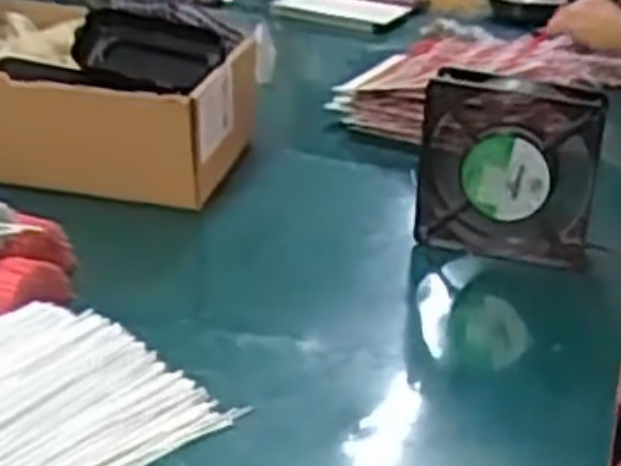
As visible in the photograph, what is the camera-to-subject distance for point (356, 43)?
4.491 feet

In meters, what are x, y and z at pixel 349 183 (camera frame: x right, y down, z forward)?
(0.032, -0.038, 0.805)

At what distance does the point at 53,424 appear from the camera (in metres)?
0.479

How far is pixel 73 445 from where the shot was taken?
1.552 feet

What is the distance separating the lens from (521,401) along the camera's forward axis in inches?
22.53

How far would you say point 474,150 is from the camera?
2.234 ft

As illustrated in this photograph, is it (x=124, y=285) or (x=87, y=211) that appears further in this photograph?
(x=87, y=211)

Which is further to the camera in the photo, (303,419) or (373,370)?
(373,370)

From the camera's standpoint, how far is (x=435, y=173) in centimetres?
69.1

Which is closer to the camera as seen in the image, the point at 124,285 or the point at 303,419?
the point at 303,419

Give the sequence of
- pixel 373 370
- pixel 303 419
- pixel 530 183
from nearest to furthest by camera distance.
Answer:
pixel 303 419 → pixel 373 370 → pixel 530 183

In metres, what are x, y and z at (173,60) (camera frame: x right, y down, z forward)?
(-0.095, -0.124, 0.787)

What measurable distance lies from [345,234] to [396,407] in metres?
0.202

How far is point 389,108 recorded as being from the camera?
915 millimetres

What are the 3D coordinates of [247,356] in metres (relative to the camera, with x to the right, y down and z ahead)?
(-0.033, 0.068, 0.570)

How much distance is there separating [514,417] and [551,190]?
0.644 feet

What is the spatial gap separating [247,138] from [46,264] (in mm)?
298

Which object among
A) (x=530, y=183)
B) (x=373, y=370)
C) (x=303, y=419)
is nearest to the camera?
(x=303, y=419)

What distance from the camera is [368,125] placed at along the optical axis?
0.933m

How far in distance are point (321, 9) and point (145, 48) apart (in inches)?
25.87

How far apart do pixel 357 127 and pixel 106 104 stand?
286 millimetres

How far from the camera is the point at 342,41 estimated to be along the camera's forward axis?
1347 mm

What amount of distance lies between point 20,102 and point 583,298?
1.287ft
